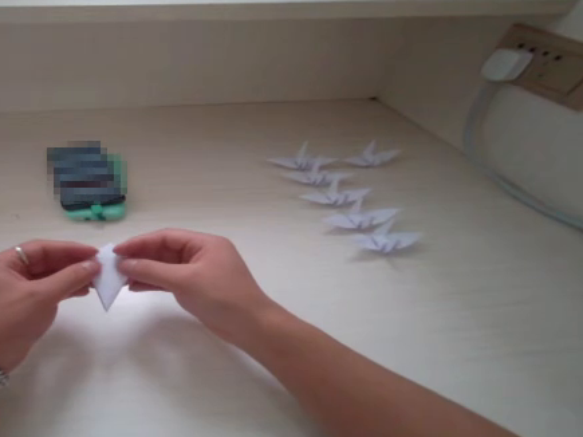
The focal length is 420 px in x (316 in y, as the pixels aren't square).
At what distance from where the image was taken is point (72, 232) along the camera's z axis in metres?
0.398

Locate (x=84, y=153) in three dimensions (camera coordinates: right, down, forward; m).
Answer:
(-0.254, -0.112, 0.488)

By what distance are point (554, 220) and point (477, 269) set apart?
0.505 feet

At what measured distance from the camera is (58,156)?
0.469 m

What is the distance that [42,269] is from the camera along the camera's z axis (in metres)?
0.281

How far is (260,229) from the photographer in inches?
18.56

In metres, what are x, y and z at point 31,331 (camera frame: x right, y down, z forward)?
(-0.157, 0.097, 0.233)

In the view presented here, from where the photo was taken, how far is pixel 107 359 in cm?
30.6

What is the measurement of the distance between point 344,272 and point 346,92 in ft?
1.796

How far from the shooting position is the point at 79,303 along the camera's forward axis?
0.338 metres

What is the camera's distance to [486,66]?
2.051 ft

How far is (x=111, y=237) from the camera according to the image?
40.5cm

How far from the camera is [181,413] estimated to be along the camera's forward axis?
0.292 m

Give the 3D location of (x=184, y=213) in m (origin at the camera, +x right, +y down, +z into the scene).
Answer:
(-0.115, -0.007, 0.465)
